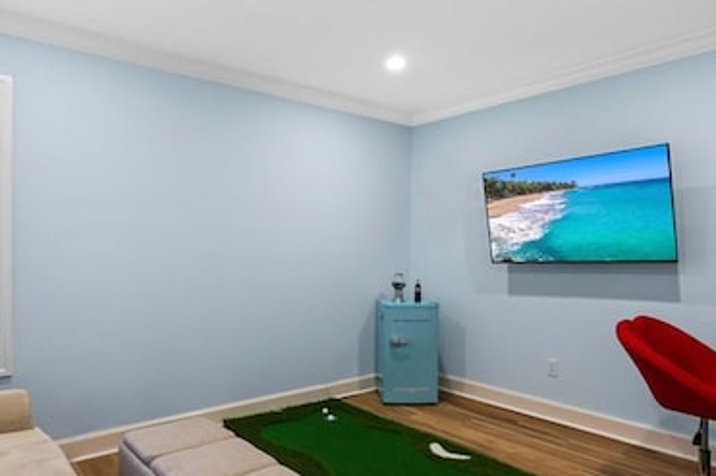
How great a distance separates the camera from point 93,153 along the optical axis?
115 inches

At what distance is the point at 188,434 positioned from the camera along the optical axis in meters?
2.12

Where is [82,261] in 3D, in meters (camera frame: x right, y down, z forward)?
(-1.70, 0.15, 2.85)

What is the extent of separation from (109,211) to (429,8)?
7.35ft

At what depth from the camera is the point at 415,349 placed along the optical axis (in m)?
4.18

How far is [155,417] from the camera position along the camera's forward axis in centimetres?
313

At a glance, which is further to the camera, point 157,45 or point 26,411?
point 157,45

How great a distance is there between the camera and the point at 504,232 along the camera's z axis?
3990 mm

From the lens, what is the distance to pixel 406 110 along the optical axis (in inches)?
187

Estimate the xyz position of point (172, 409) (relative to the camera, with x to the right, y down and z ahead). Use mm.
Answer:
(-1288, 1188, 3219)

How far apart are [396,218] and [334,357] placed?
4.76ft

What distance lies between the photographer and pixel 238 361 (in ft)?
11.7

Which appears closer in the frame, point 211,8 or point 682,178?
point 211,8

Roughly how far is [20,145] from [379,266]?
9.78ft

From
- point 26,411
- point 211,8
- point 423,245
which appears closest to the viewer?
point 26,411

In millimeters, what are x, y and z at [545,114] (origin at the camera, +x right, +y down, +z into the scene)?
(1409, -936, 3935)

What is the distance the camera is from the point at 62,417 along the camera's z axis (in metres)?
2.75

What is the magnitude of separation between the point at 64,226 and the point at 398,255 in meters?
2.92

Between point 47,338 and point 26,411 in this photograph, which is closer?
point 26,411

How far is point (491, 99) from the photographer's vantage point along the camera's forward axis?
13.9ft

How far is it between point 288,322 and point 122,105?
2.00 m

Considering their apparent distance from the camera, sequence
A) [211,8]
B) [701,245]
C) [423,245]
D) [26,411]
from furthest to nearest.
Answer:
[423,245] > [701,245] > [211,8] > [26,411]

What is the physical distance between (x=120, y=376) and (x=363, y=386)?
2.18m
